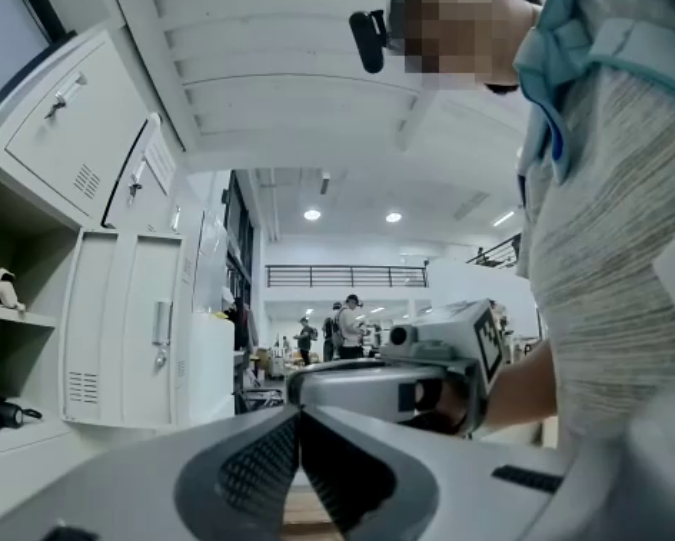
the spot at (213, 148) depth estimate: 175 cm
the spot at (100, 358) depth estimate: 24 cm
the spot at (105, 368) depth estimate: 24 cm
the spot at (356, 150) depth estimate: 203 cm
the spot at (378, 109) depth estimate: 172 cm
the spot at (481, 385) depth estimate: 14 cm
